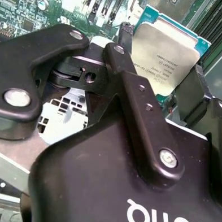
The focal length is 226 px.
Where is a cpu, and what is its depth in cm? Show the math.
Location: (167, 48)
Edges: (133, 37), (188, 71)
Size in pixels = √((188 − 133)² + (71 − 37)²) = 65 px
True size ≈ 3.9 cm
Depth = focal length × true size / size in pixels = 226 × 3.9 / 65 = 13.6 cm
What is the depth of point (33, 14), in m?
0.254
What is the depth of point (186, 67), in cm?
13.5
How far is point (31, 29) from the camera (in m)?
0.267
